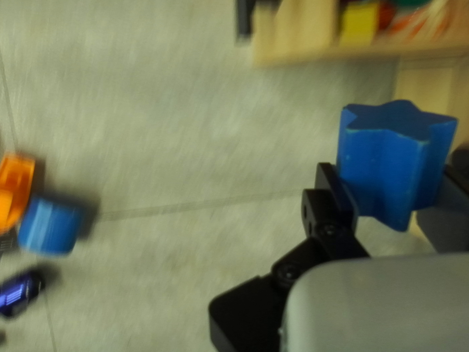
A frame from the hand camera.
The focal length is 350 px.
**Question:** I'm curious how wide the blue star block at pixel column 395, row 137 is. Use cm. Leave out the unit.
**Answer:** 4.3

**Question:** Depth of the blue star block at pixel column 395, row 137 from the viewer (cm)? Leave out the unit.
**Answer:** 12.7

